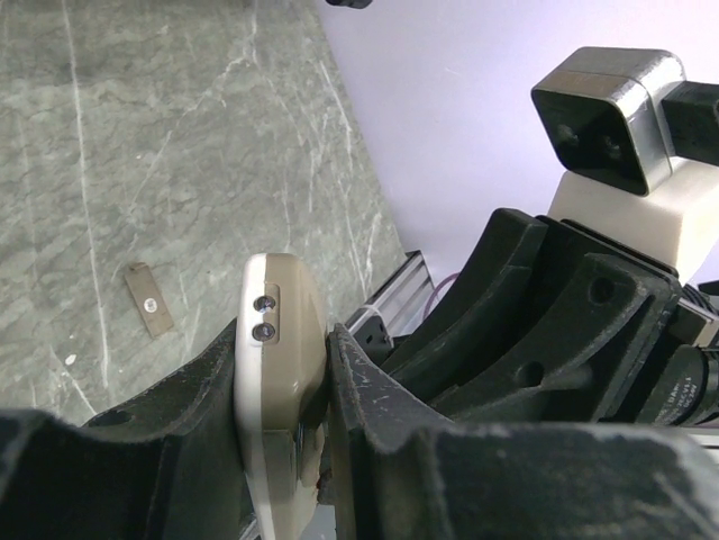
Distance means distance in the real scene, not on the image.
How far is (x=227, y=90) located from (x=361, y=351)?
1.464 feet

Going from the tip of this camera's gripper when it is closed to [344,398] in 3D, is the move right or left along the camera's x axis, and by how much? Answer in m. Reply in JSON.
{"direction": "right", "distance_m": 0.018}

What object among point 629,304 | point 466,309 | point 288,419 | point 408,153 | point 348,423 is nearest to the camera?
point 348,423

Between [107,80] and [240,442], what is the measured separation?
1.224 feet

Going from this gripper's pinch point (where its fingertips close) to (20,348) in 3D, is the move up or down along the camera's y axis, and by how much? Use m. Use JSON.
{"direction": "down", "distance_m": 0.031}

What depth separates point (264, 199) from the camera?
1.664ft

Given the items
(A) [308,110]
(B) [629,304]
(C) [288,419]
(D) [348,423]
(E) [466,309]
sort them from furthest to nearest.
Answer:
(A) [308,110], (E) [466,309], (B) [629,304], (C) [288,419], (D) [348,423]

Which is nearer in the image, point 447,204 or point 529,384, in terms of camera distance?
point 529,384

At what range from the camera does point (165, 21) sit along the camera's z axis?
1.424 ft

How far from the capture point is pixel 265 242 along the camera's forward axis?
497 millimetres

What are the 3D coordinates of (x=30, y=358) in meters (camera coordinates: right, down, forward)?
(-0.211, 0.057, 0.290)

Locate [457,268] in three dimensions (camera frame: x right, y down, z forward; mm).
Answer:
(152, -2, 783)

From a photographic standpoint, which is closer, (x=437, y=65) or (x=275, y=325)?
(x=275, y=325)

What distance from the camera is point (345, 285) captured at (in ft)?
1.992

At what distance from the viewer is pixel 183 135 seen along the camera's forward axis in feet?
1.408

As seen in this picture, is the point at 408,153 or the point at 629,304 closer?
the point at 629,304

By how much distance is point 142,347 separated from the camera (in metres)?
0.359

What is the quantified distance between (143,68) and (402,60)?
385mm

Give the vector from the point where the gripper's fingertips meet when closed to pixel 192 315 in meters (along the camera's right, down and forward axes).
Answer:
(-0.123, 0.021, 0.256)

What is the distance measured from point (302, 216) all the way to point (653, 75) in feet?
1.432

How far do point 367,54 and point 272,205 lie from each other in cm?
31.2

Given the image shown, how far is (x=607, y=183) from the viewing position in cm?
17.8

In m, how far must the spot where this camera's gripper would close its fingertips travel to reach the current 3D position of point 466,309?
0.069

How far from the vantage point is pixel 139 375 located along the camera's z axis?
0.353 m

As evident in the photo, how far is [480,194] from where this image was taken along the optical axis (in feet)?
2.332

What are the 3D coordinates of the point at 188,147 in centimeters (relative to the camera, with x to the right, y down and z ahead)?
(-15.7, -11.2, 43.2)
